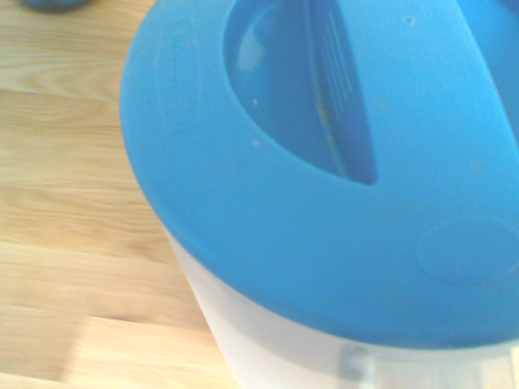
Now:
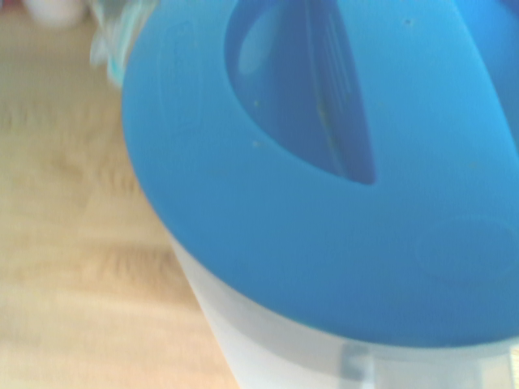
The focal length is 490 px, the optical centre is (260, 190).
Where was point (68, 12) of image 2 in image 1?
out of view
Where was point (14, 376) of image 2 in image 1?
out of view
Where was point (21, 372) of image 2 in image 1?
out of view
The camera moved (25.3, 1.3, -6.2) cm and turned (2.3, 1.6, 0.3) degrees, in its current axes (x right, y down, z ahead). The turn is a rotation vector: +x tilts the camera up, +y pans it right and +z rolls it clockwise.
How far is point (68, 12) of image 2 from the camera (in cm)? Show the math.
Same point in image 1: out of view, so can't triangulate
Depth by eye ≈ 61.3 cm
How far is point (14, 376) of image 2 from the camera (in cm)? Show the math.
Same point in image 1: out of view, so can't triangulate
Depth by eye ≈ 42.6 cm
